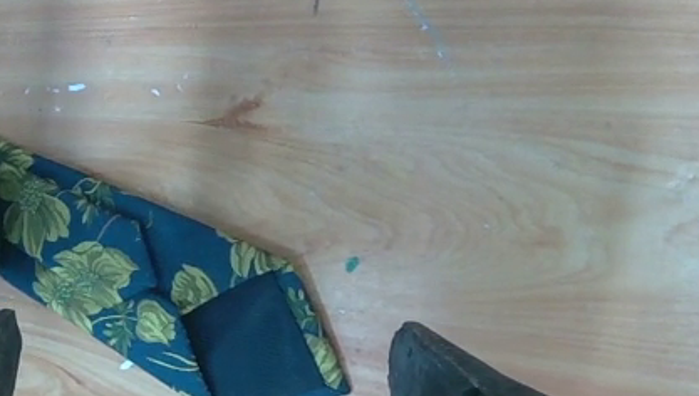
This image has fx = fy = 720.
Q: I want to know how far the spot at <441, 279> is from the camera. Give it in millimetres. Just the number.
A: 239
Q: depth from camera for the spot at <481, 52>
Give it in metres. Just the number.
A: 0.230
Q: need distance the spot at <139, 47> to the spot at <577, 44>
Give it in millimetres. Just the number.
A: 151
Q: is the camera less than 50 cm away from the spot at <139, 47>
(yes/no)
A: Yes.
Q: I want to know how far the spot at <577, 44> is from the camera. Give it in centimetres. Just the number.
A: 22.1
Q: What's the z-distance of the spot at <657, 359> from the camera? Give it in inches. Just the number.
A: 8.7
